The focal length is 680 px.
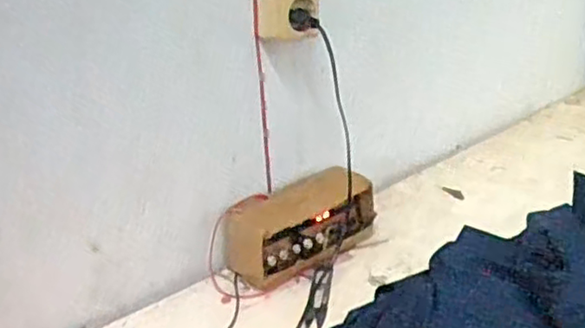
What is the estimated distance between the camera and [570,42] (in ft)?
3.880

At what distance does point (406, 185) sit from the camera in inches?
37.77

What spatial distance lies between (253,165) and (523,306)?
343 millimetres

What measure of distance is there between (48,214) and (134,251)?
4.23 inches

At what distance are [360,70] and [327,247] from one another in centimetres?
23.5

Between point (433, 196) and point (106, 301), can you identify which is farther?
point (433, 196)

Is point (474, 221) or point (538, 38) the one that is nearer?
point (474, 221)

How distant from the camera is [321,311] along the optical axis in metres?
0.720

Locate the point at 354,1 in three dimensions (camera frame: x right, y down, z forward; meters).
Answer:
(0.076, -0.201, 0.835)

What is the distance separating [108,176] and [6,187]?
0.103 m

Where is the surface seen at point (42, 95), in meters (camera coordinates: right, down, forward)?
(-0.224, -0.062, 0.601)

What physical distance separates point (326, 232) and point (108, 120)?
0.292 meters

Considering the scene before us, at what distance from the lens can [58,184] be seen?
0.649 m

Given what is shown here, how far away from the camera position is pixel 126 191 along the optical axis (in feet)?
2.286

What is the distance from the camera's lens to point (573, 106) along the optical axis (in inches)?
45.89

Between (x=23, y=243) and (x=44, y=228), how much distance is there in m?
0.024

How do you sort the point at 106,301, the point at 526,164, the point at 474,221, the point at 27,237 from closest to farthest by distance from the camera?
the point at 27,237
the point at 106,301
the point at 474,221
the point at 526,164

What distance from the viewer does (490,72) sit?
107.1cm

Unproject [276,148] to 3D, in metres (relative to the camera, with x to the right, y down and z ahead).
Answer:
(-0.019, -0.019, 0.817)

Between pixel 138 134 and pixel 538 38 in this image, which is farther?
pixel 538 38

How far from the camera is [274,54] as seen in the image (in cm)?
78.4

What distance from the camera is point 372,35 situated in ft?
2.860

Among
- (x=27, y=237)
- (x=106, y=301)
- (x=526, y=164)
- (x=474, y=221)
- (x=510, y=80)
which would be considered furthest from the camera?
(x=510, y=80)
